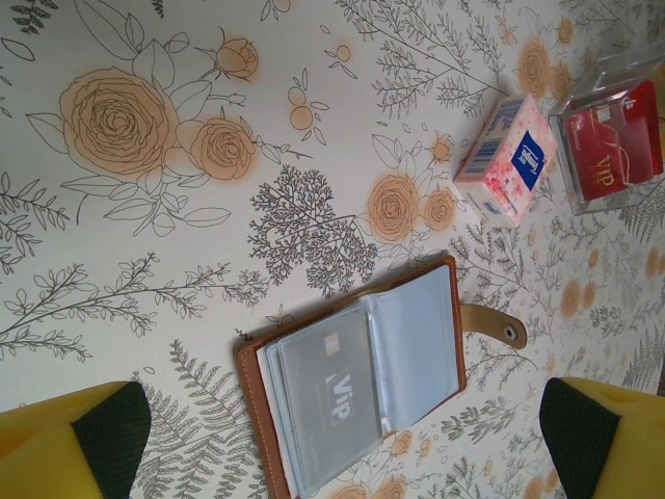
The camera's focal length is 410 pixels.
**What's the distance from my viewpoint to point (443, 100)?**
Around 9.9 inches.

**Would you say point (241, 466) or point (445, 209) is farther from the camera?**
Probably point (445, 209).

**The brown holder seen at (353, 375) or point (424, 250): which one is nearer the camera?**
The brown holder seen at (353, 375) is closer to the camera.

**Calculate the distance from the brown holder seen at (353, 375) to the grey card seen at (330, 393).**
It's about 0.7 inches.

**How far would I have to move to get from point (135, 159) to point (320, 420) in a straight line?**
It comes to 6.2 inches.

